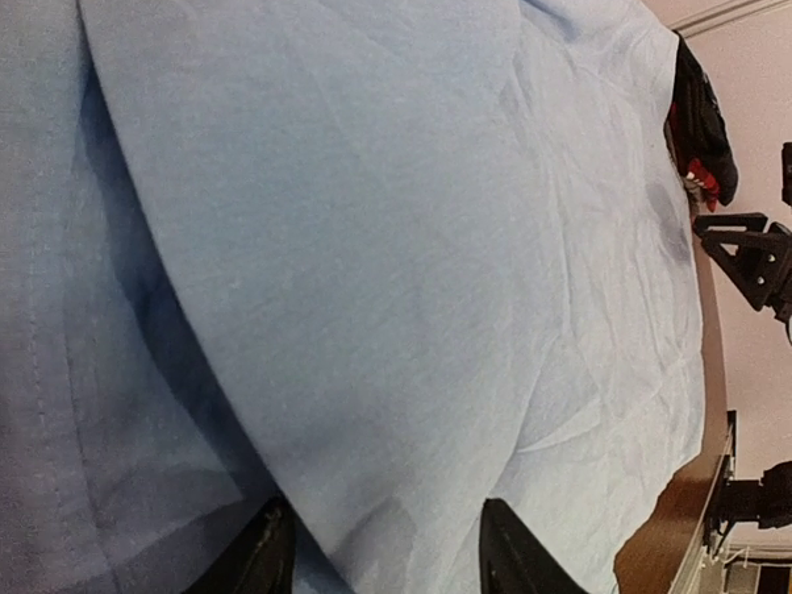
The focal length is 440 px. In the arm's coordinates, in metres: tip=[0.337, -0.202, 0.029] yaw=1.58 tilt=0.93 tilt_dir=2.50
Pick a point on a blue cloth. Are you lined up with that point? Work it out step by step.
Blue cloth: pixel (328, 232)
Spot straight below the gripper: (343, 508)
Offset right in the picture ≈ -0.009 m
Offset up in the picture ≈ 0.072 m
Picture right, in the arm's axes = (cos(yaw), sin(yaw)) = (cos(1.58), sin(1.58)) = (-0.009, 1.000)
Picture up, in the arm's axes = (-sin(yaw), cos(yaw)) = (-1.000, -0.009)
Move = offset right · picture right + offset up · picture up = -0.009 · (-0.009, 1.000) + 0.072 · (-1.000, -0.009) = (-0.072, -0.010) m
Target = tip + move = (0.337, -0.202) + (-0.072, -0.010) = (0.265, -0.212) m
Distance to move = √((-0.072)² + (-0.010)²) = 0.073 m
Lined up (within 0.02 m)? 0.073 ≥ 0.02, so no
